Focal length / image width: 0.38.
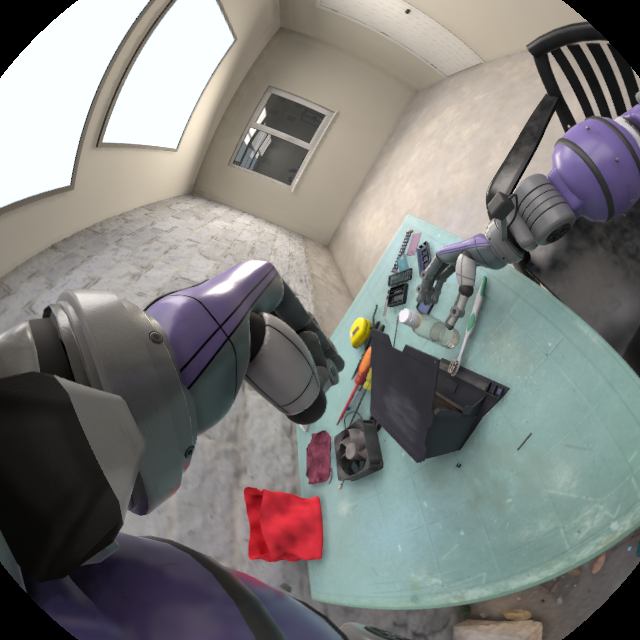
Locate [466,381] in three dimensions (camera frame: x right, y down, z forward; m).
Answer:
(0.230, 0.096, 0.323)

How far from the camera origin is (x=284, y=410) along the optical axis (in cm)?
10.3

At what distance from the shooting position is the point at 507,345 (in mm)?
281

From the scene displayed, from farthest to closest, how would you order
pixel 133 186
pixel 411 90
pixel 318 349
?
pixel 411 90
pixel 133 186
pixel 318 349

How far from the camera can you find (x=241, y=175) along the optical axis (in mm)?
3289

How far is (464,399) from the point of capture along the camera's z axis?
0.32m

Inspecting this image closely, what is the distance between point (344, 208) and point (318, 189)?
554mm

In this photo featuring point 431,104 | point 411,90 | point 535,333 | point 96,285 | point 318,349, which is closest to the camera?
point 318,349

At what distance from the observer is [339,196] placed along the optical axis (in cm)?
368.0

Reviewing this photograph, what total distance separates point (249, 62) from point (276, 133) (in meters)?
1.40

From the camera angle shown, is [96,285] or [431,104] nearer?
[96,285]

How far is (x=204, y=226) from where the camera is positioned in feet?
7.59

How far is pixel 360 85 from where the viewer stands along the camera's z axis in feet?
8.40

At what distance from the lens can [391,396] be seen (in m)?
0.33

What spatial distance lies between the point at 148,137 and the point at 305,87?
2.64m

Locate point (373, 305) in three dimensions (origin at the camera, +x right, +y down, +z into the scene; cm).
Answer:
(15.4, -4.2, 68.3)

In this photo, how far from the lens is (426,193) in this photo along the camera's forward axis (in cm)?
179.4

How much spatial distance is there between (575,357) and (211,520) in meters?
0.91

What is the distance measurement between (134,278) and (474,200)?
2.22 metres

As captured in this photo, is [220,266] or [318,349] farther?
[220,266]

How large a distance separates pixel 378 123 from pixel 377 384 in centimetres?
432.6

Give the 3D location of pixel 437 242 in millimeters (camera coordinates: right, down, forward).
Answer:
(274, -181, 499)
